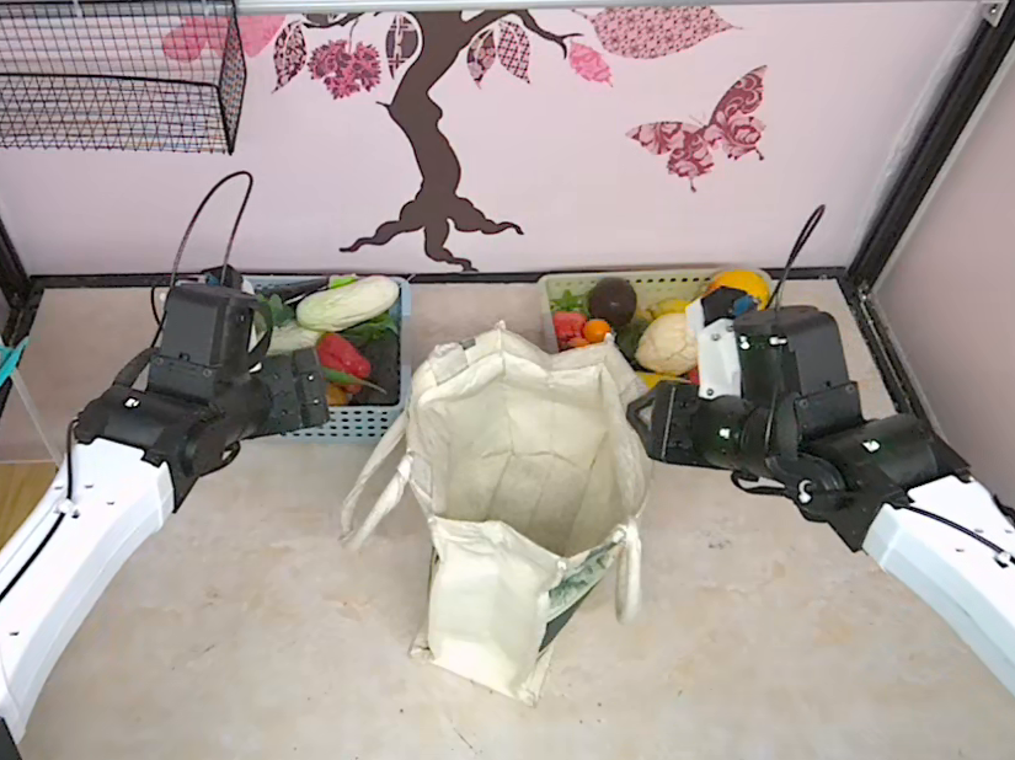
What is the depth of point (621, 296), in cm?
111.2
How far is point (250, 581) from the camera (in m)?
0.954
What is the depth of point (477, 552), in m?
0.766
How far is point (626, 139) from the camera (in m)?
1.126
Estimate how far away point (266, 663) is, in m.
0.902
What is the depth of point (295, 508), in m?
1.009
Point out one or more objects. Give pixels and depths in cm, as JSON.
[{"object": "pale green napa cabbage", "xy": [341, 304], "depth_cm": 107.1}, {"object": "red bell pepper", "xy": [334, 349], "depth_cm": 106.3}]
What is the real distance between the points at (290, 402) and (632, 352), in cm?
47.3
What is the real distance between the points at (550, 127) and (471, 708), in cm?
68.8
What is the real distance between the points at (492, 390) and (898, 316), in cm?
67.4
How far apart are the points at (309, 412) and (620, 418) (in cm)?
29.3
